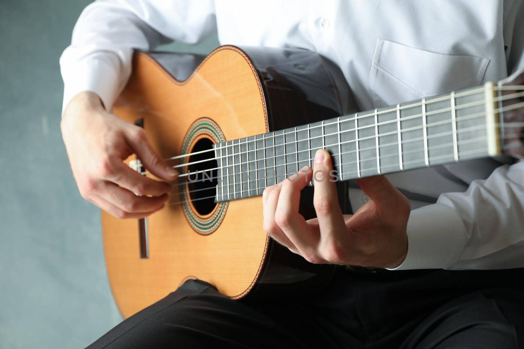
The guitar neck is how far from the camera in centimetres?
About 72.1 cm.
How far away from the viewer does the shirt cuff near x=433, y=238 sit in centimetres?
About 89.5 cm.
